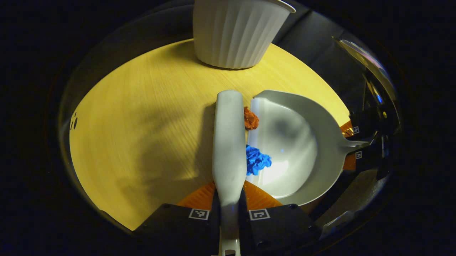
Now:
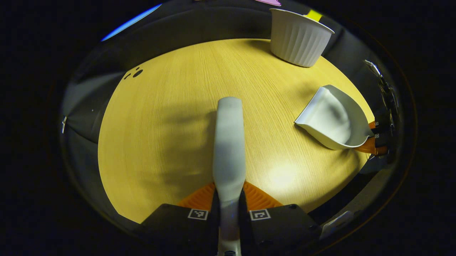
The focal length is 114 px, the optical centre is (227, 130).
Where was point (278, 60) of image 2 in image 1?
[202, 70]
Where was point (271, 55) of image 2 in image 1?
[195, 63]
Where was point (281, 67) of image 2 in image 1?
[206, 80]
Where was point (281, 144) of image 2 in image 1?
hidden
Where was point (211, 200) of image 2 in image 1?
on the gripper
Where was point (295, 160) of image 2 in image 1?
hidden
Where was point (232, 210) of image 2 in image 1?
on the gripper
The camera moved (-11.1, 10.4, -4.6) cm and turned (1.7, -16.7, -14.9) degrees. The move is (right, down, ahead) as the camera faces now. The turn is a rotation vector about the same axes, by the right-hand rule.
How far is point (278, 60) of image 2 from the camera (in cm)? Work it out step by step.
Match in image 1: (202, 70)
Lens distortion: too large to triangulate
Depth ≈ 27.3 cm
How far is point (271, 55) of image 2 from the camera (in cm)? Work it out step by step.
Match in image 1: (195, 63)
Lens distortion: too large to triangulate
Depth ≈ 28.6 cm
